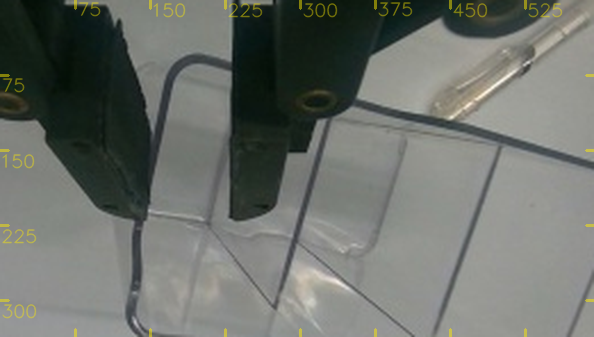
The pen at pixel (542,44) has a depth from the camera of 0.264 metres.
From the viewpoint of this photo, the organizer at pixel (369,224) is 0.244 metres away.
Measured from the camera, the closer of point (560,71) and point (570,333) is point (560,71).
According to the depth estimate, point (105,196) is 0.090 metres from the camera.
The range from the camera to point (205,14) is 0.194 metres.
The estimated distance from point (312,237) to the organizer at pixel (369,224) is 0.030 metres.
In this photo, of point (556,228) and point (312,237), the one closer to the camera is point (312,237).
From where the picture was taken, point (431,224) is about 0.259 metres away.
